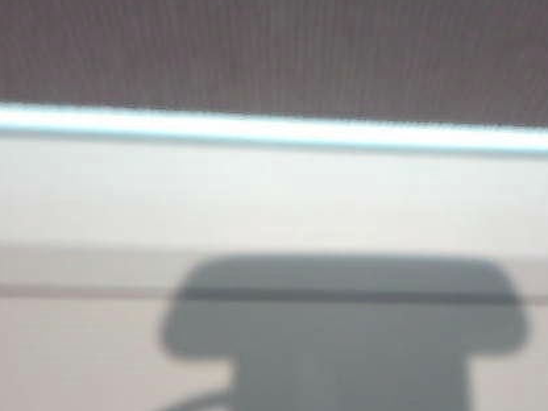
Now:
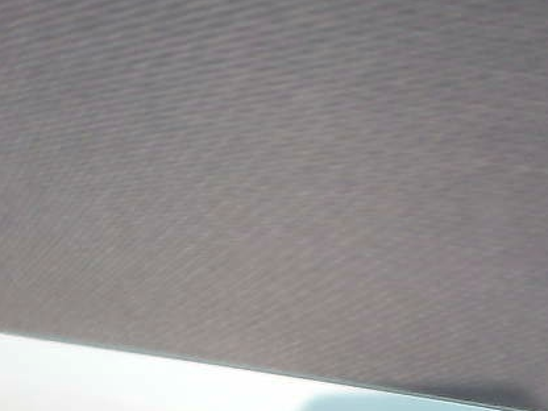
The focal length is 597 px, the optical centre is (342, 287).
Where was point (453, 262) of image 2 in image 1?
out of view
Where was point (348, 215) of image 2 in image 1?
out of view
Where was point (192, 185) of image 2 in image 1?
out of view
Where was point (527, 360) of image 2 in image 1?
[371, 24]
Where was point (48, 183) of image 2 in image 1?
out of view
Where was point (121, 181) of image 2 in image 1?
out of view
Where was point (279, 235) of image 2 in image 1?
out of view
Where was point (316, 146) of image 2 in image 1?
out of view
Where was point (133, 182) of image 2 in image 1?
out of view
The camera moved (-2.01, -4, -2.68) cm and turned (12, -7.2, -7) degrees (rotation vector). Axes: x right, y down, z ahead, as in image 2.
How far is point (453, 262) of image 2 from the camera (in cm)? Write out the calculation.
Same point in image 1: out of view, so can't triangulate
Depth ≈ 12.2 cm
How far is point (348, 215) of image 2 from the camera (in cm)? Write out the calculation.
Same point in image 1: out of view, so can't triangulate
Depth ≈ 11.7 cm
